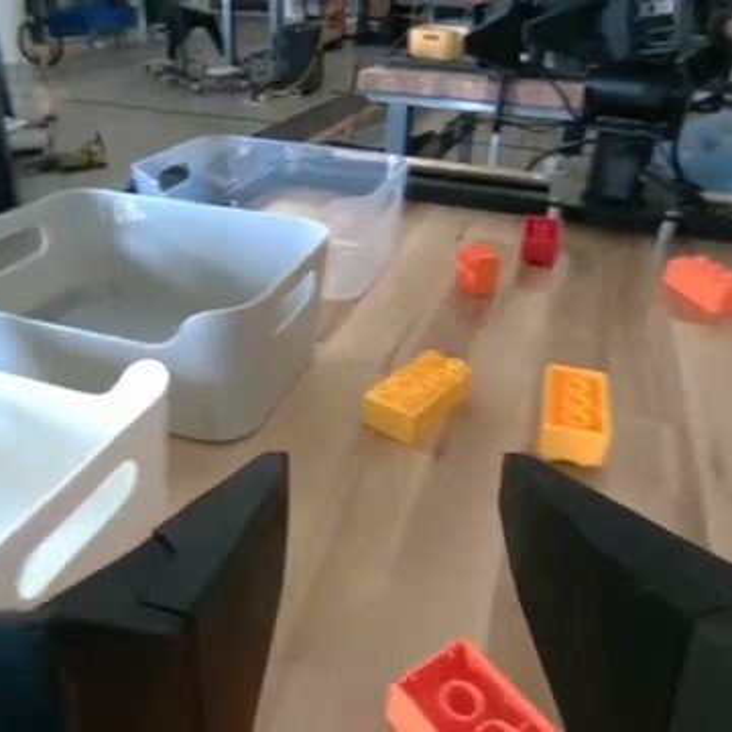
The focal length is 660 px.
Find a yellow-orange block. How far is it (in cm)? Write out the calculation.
Position in the image: (411, 399)
Opposite edges: (397, 371), (439, 420)
Size in the image = sqrt((439 - 397)**2 + (420 - 371)**2) = 65 px
Physical size ~ 3.6 cm
Distance = focal length * physical size / size in the image = 660 * 3.6 / 65 = 36.6 cm
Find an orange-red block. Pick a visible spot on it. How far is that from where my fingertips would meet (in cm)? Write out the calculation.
Where the fingertips would meet: at (408, 487), depth ~ 11.0 cm
Orange-red block: at (478, 257), depth ~ 49.7 cm
Forward = object depth - fingertip depth = 49.7 - 11.0 = 38.7 cm
Right of the fingertips ~ 8.9 cm
Down from the fingertips ~ -10.6 cm
Straight-line distance = sqrt(forward**2 + right**2 + down**2) = sqrt(38.7**2 + 8.9**2 + (-10.6)**2) = 41.1 cm
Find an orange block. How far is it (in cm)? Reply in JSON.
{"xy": [700, 277], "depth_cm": 50.5}
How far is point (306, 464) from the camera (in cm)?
32.9
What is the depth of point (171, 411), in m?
0.332
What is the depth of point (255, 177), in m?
0.604
